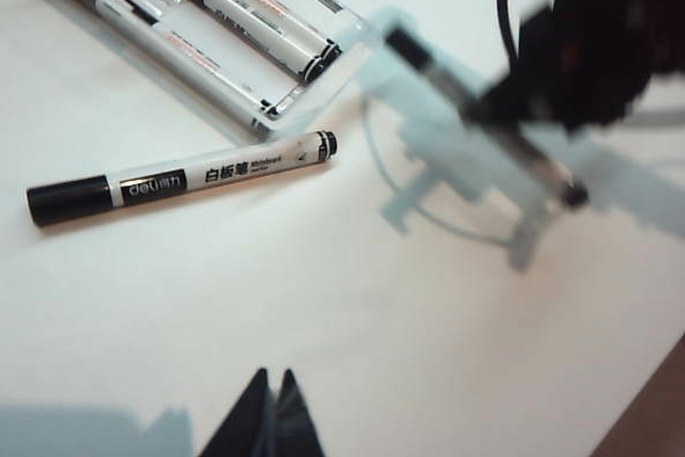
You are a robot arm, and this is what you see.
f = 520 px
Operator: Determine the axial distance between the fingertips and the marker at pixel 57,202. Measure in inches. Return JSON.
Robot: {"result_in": 4.8}
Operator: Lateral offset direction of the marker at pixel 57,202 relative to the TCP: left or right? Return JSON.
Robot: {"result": "left"}
